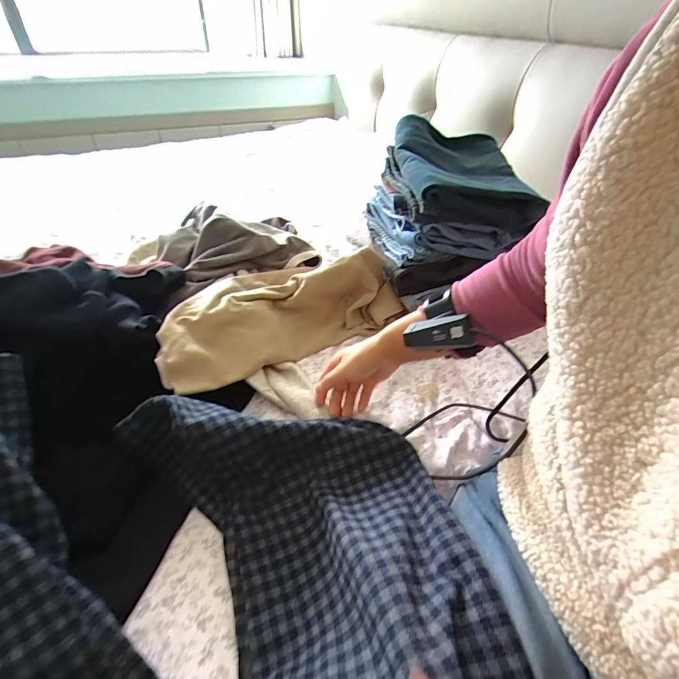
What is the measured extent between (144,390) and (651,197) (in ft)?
1.89

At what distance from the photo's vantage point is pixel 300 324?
68.4 cm

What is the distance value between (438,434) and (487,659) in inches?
11.10

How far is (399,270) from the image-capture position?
686mm

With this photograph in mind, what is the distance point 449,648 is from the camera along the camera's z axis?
26.9 centimetres

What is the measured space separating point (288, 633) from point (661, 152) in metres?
0.44

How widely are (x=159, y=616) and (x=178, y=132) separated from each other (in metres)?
2.41

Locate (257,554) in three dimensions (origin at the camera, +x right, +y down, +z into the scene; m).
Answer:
(-0.086, 0.225, 0.400)

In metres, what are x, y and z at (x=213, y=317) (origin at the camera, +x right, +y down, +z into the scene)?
(-0.193, -0.034, 0.586)

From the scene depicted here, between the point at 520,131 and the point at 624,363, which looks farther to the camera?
the point at 520,131

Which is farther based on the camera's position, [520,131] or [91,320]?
[520,131]

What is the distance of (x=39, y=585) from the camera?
0.32 meters

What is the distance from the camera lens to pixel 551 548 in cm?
29.9

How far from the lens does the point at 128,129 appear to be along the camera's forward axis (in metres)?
1.90

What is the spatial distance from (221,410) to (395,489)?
0.722ft

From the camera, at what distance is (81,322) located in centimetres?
51.1

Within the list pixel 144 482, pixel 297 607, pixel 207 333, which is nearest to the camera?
pixel 297 607

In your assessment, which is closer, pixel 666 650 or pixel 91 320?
pixel 666 650

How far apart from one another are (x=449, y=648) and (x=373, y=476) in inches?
7.80

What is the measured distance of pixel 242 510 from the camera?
42.7cm

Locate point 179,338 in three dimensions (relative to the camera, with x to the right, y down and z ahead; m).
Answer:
(-0.227, -0.001, 0.543)

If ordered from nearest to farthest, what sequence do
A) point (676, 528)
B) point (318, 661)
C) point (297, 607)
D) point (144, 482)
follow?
point (676, 528) < point (318, 661) < point (297, 607) < point (144, 482)

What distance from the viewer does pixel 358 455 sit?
1.520ft
